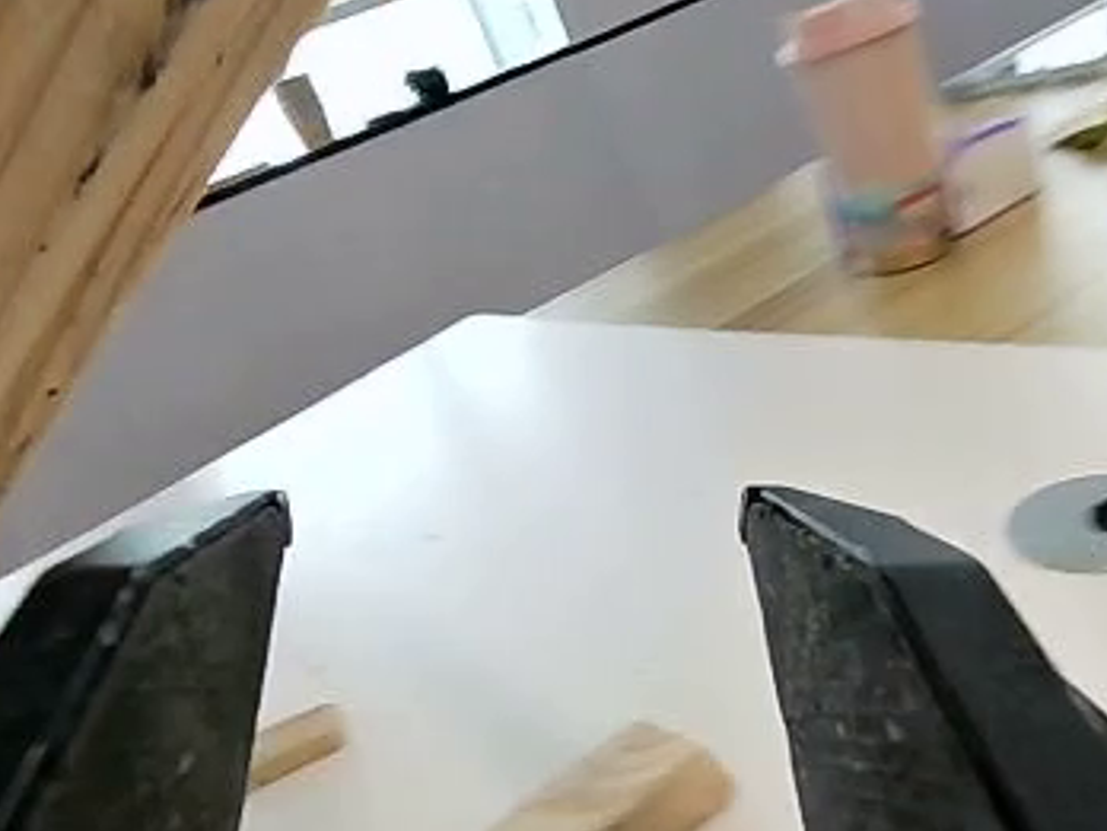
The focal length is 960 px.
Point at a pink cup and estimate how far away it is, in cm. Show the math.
Location: (850, 49)
Opposite edges: (838, 0), (925, 259)
Apparent span = √((925 − 838)² + (259 − 0)²) = 273 px
True span ≈ 17.8 cm
Distance = focal length × true span / apparent span = 960 × 17.8 / 273 = 62.6 cm
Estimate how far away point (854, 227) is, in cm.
67.4
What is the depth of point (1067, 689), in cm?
6.2
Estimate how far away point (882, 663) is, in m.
0.068
